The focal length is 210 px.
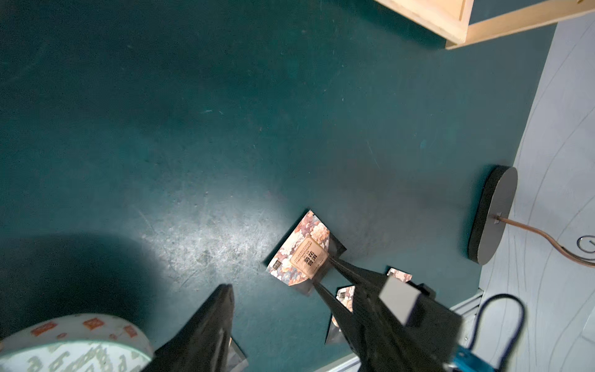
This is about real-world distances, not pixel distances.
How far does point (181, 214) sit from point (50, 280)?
93 mm

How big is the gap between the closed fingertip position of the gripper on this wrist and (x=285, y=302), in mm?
186

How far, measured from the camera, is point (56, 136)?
0.135m

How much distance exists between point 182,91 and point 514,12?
0.352m

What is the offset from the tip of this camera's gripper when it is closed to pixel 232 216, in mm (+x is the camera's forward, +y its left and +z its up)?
(107, 60, 17)

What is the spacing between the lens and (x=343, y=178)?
25.8cm

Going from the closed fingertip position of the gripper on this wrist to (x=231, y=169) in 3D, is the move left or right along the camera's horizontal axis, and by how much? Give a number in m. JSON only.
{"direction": "left", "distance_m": 0.058}

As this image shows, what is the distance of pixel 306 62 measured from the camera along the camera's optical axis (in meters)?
0.203

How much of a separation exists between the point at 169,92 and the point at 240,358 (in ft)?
0.892

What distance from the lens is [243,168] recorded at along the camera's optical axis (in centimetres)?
19.7

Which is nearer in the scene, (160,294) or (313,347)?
(160,294)

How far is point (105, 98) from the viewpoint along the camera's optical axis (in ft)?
0.466

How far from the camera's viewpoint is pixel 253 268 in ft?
0.738

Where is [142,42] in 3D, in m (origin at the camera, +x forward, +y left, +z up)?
(0.145, 0.106, 0.089)

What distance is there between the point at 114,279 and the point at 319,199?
0.199 metres

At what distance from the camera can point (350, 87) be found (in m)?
0.233

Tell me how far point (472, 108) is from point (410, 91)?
0.573 ft

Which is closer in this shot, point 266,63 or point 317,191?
point 266,63

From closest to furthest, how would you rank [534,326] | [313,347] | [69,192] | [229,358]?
[69,192] < [229,358] < [313,347] < [534,326]

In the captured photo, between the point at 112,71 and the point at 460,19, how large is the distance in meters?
0.373

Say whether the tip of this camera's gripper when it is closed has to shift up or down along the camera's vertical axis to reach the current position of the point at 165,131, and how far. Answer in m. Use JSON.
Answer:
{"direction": "up", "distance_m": 0.085}

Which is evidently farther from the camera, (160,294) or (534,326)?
(534,326)

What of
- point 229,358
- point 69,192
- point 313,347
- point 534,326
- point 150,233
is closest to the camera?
point 69,192

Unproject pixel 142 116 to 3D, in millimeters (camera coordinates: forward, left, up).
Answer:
(154, 112, 44)

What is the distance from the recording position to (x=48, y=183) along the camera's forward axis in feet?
0.453

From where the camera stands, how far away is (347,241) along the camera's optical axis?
285 mm

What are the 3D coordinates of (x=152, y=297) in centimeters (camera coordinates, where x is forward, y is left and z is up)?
(18.4, 12.5, -9.7)
